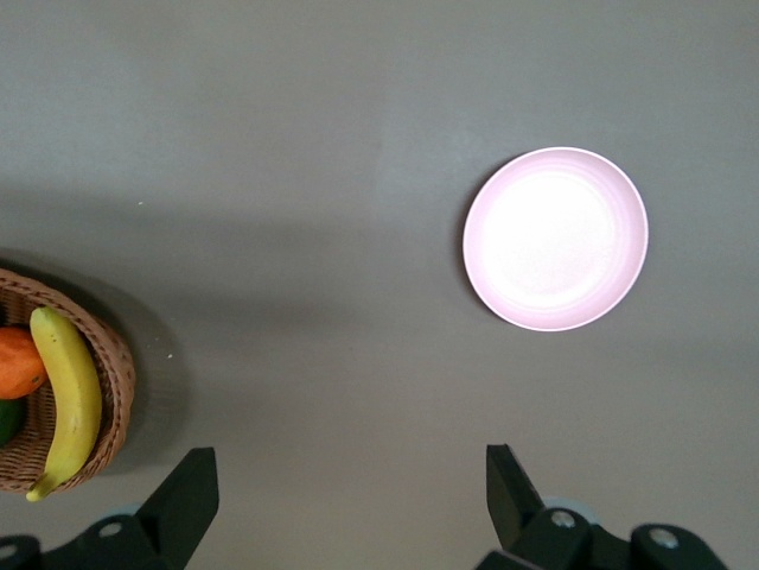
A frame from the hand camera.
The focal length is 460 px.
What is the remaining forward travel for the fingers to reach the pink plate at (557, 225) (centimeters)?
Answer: 34.7 centimeters
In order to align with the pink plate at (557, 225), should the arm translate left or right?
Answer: right
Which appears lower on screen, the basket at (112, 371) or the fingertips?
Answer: the fingertips
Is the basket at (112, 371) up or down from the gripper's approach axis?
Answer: down
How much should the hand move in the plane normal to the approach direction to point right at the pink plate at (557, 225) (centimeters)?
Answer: 20.6 centimeters right; 8.8 centimeters up
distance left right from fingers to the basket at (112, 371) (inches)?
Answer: 10.5 inches left
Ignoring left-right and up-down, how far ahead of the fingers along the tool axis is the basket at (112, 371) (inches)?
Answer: 12.1 inches
